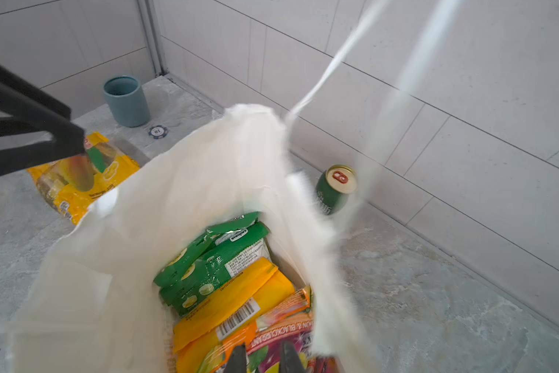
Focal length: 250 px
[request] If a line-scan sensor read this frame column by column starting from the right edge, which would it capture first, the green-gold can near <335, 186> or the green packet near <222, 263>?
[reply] The green-gold can
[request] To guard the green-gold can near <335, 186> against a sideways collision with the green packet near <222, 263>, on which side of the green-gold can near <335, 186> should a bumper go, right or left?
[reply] Left
